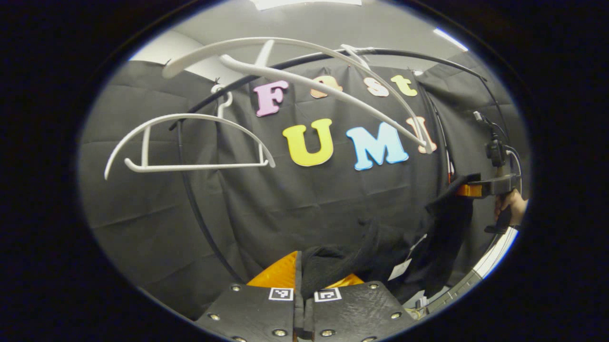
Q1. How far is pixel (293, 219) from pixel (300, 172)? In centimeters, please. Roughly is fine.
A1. 29 cm

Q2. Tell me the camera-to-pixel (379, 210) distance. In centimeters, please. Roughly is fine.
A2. 71 cm

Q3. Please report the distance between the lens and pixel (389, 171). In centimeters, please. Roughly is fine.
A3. 71 cm

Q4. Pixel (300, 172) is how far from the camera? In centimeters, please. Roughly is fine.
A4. 76 cm

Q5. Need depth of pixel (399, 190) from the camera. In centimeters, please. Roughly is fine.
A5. 68 cm

